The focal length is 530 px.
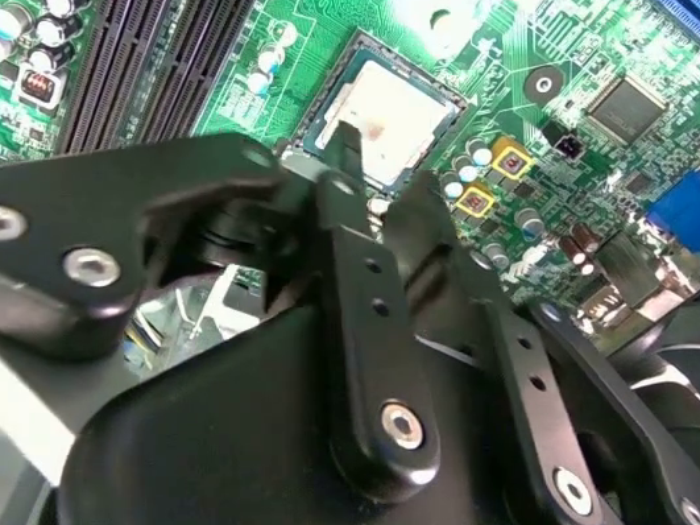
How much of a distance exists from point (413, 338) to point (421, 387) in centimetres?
1.0

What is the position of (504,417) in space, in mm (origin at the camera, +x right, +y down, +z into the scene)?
(25, 25, 83)

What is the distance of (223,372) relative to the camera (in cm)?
6.8

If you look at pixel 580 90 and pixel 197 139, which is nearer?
pixel 197 139

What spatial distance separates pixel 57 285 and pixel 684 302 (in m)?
0.16

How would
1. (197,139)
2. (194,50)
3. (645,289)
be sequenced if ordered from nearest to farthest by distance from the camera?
1. (197,139)
2. (194,50)
3. (645,289)

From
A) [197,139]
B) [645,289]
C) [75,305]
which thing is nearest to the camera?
[75,305]

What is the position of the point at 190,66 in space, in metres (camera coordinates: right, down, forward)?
(-0.047, -0.058, 0.154)

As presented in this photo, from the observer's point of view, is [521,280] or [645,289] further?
[521,280]

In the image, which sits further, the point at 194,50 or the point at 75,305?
the point at 194,50

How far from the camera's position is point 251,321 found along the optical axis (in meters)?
0.20

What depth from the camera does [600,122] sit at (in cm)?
17.1

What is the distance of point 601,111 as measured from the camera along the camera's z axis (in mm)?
169

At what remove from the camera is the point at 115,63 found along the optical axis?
15.2 centimetres

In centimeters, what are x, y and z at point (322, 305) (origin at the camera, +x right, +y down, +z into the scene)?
(-0.5, 0.7, 8.8)

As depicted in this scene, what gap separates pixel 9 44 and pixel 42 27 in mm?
17

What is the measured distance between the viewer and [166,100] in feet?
0.53

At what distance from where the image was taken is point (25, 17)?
14.4 centimetres

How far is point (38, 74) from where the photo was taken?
0.497 ft

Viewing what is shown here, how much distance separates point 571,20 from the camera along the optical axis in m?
0.15

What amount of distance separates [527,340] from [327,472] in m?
0.05

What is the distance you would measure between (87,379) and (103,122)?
12.2 cm
